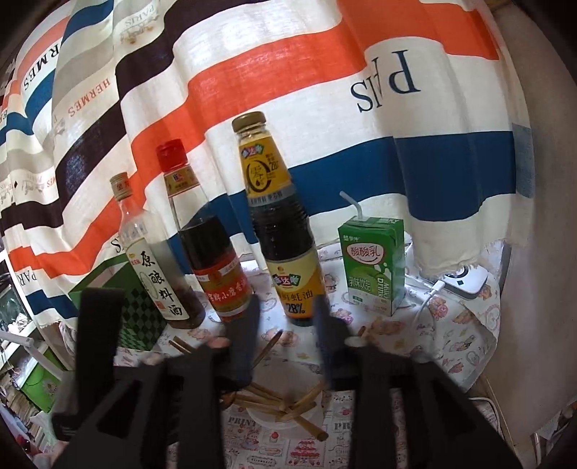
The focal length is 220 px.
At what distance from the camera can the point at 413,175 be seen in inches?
5.58

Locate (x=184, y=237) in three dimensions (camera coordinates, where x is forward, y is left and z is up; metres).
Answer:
(0.248, 0.125, 0.008)

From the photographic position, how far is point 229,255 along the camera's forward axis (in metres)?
0.265

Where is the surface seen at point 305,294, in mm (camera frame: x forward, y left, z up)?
(237, -20, -56)

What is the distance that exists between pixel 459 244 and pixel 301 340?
0.661ft

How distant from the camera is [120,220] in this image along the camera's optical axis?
33.1 centimetres

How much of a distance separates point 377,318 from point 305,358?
0.107 m

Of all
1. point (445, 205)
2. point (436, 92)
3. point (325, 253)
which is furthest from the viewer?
point (325, 253)

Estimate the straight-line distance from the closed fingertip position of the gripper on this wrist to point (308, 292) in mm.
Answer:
111

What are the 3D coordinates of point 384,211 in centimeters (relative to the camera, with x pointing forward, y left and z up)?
(24.0, -11.5, 3.8)

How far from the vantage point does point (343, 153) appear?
21.8 centimetres

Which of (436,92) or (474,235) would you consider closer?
(436,92)

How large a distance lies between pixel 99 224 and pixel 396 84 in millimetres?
470

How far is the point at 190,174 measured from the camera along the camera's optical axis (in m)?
0.226

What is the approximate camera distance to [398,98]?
0.378 ft

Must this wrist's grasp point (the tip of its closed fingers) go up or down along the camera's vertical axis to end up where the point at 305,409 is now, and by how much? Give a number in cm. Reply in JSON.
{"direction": "down", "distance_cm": 13.9}

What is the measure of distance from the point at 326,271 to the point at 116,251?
1.390 ft

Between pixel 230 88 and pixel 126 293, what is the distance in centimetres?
30.7

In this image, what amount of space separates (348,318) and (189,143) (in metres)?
0.297

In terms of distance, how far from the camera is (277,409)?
20.4 cm

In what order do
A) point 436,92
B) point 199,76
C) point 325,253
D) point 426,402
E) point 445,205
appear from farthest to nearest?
point 325,253
point 199,76
point 445,205
point 436,92
point 426,402

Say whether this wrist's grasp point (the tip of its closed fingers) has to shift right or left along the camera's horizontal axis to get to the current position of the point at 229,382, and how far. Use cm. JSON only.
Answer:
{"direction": "left", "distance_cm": 2.1}

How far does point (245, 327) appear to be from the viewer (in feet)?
0.305

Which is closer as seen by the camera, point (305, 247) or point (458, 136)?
point (458, 136)

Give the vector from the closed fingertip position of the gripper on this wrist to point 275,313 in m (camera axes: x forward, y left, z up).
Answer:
(0.167, 0.017, -0.061)

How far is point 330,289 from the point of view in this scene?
1.021ft

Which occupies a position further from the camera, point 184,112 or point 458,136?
point 184,112
